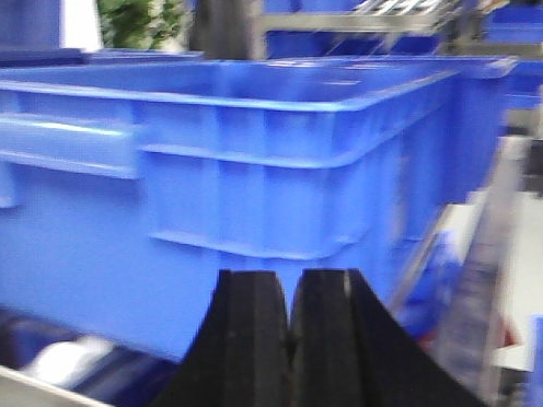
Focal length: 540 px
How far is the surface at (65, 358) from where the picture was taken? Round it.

14 inches

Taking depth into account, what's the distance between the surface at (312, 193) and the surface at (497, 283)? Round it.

8 inches

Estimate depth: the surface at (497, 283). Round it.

16 inches

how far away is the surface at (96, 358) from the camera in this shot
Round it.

14 inches

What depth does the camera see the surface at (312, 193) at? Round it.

10 inches

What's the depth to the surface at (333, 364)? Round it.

3 inches

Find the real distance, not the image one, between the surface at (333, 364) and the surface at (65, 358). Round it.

12 inches

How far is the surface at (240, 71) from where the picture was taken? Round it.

28 inches

